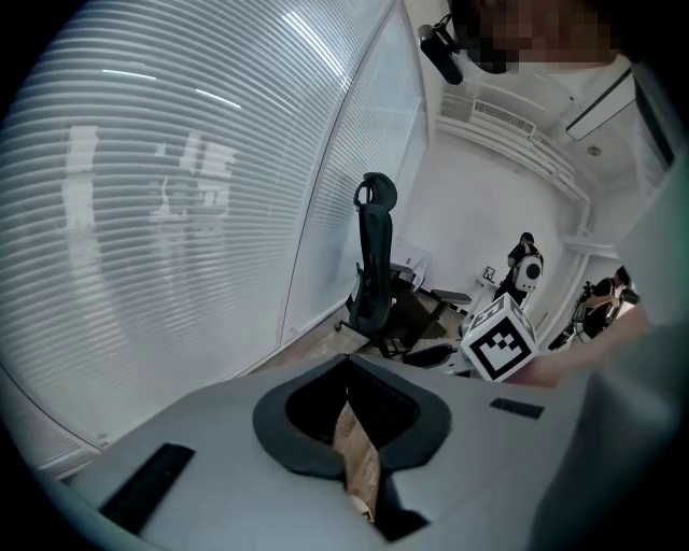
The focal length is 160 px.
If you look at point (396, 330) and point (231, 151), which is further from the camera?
point (396, 330)

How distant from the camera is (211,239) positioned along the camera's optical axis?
1.209 feet

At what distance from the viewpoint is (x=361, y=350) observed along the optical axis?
101.3 centimetres

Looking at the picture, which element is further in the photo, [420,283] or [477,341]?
[420,283]

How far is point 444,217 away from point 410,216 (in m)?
0.528

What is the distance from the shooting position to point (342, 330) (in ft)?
4.240

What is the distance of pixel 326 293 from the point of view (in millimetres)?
1206

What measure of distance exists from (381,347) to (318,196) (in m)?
0.990

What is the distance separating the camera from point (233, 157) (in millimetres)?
314

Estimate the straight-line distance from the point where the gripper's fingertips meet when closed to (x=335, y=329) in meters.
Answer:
1.229

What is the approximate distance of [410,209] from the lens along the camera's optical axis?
7.821ft

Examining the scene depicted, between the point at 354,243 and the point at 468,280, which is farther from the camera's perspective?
the point at 468,280

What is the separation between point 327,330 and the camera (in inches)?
48.84

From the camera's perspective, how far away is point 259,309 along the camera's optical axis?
2.170 feet

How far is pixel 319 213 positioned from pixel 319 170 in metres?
0.191

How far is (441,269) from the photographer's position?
2.412 meters

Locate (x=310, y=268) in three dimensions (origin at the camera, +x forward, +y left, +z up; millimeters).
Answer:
(864, 191, 36)

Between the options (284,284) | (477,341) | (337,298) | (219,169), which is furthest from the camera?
(337,298)

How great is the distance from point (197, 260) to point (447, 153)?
3.212 meters

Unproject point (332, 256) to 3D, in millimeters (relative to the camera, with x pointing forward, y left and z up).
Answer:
(1011, 86, 117)

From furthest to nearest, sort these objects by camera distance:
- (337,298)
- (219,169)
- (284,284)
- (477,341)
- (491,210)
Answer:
(491,210)
(337,298)
(284,284)
(219,169)
(477,341)

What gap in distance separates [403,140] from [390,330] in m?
1.529

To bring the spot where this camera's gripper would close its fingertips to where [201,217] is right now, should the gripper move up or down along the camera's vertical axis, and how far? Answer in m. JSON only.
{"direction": "up", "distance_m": 0.199}

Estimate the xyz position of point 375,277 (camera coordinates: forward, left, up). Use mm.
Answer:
(763, -139, -9)

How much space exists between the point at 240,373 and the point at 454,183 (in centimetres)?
326.6

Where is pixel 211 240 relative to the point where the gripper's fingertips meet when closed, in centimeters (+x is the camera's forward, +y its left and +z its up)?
(25.9, 37.9, 14.9)

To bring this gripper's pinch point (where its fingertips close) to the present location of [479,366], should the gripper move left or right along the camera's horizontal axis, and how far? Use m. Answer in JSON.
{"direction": "right", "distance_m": 0.133}
